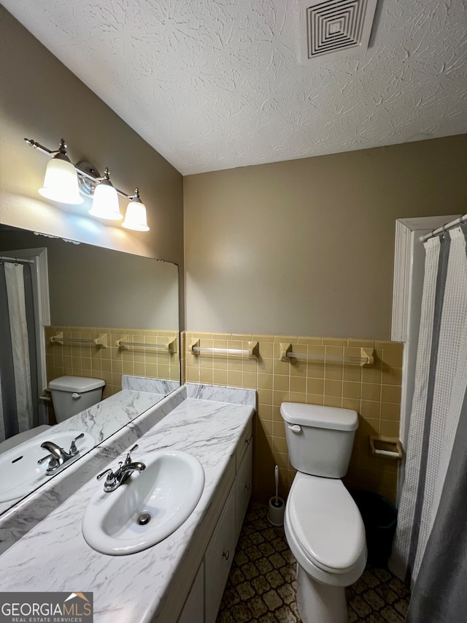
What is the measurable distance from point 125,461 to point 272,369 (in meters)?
0.98

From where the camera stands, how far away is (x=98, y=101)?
1.09 metres

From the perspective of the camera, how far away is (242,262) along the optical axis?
167cm

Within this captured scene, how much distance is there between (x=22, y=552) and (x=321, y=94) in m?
1.96

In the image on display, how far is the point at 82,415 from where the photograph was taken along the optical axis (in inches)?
41.8

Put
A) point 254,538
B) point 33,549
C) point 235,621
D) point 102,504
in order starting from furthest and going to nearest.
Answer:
1. point 254,538
2. point 235,621
3. point 102,504
4. point 33,549

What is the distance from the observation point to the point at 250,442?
1.61 m

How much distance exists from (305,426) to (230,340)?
71 cm

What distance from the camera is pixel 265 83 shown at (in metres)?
1.01

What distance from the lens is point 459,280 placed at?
100 centimetres

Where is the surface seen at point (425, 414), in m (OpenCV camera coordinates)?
(0.97, 0.52, 1.21)

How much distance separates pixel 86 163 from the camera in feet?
3.35

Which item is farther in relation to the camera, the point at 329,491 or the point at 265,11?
the point at 329,491

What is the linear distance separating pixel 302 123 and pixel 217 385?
1655mm

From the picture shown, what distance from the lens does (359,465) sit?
5.04 ft

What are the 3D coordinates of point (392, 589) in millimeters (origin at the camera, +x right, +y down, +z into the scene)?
(834, 1450, 1252)

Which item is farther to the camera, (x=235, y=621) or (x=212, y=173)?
(x=212, y=173)

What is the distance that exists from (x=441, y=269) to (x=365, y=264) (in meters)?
0.38

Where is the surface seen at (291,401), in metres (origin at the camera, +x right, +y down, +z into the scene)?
(0.39, 0.60, 1.61)

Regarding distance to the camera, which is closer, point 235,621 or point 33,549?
point 33,549

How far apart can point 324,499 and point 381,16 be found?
1986 mm

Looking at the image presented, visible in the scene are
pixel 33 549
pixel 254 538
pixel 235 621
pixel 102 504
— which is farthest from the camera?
pixel 254 538

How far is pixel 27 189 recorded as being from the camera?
32.2 inches
